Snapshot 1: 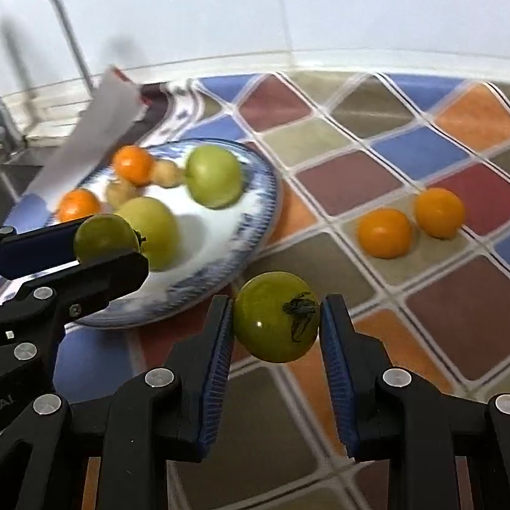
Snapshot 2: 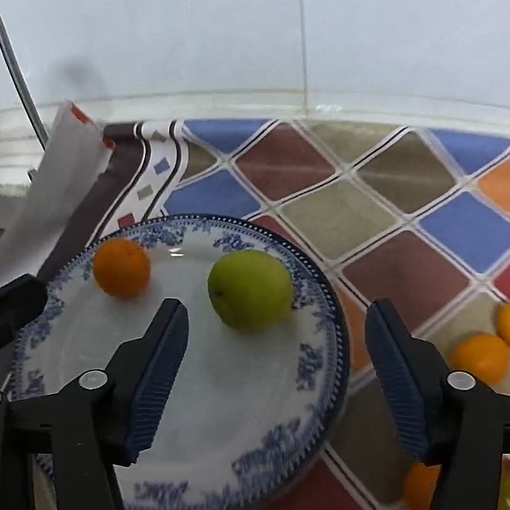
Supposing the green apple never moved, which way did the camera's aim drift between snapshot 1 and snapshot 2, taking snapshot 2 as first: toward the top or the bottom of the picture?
the bottom

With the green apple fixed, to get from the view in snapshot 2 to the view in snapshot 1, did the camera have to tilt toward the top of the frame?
no

